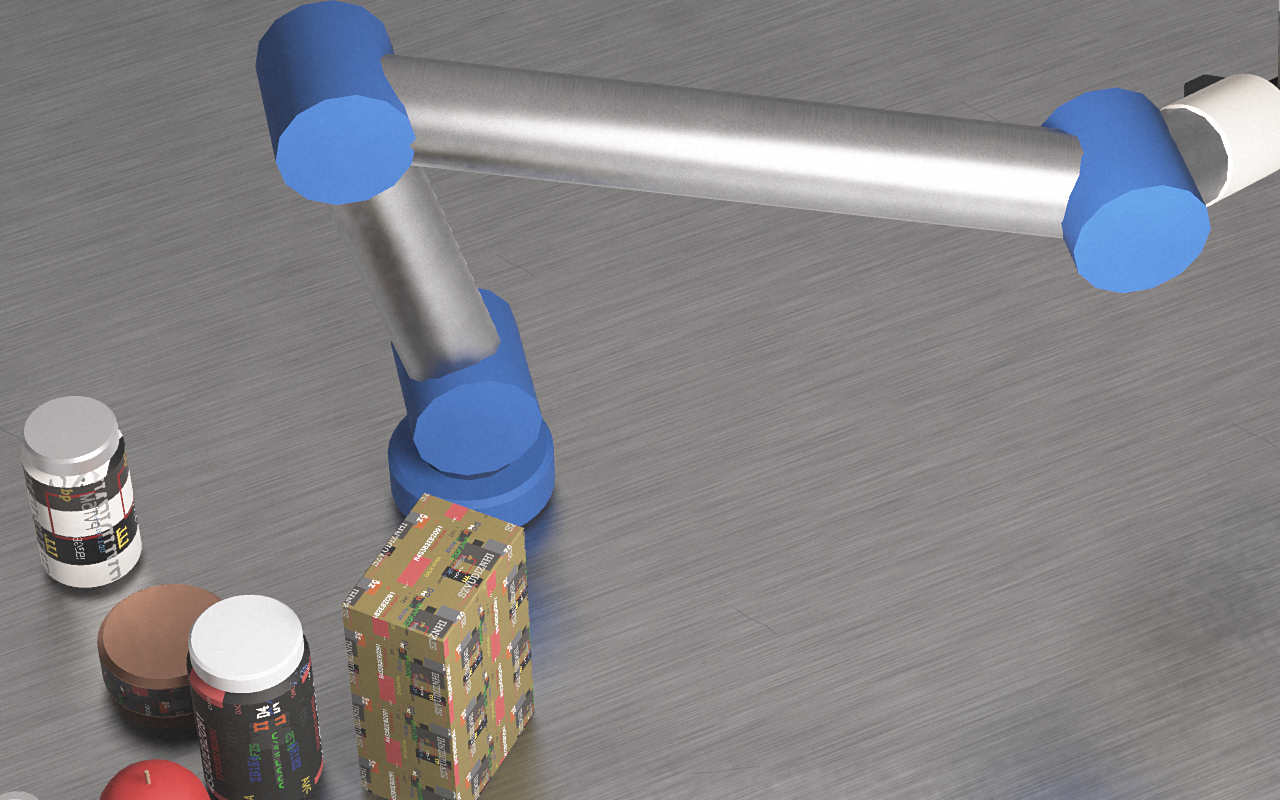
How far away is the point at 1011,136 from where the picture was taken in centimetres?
207.1

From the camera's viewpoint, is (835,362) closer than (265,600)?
No

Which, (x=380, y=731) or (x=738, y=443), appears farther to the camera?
(x=738, y=443)

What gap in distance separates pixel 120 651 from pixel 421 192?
0.336 metres

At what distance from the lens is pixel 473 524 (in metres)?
2.087

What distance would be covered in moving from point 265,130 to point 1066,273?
1.901 ft

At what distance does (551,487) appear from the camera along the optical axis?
2323 mm

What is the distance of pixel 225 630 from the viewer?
2089mm

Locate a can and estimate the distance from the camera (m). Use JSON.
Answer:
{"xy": [151, 648], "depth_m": 2.197}

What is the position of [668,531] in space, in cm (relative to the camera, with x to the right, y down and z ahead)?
(1.8, 8.3, 230.7)

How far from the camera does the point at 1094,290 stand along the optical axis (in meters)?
2.458

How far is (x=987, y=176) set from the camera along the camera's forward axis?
6.765 feet

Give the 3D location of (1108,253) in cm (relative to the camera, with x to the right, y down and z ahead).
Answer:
(26.6, -8.3, 206.3)

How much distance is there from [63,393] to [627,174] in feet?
1.685

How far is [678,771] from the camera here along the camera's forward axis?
7.111 ft

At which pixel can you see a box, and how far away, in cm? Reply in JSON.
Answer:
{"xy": [440, 654], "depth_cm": 203.3}

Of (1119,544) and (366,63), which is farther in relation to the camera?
(1119,544)

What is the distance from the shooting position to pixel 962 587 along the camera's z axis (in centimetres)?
226.8

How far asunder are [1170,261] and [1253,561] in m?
0.283
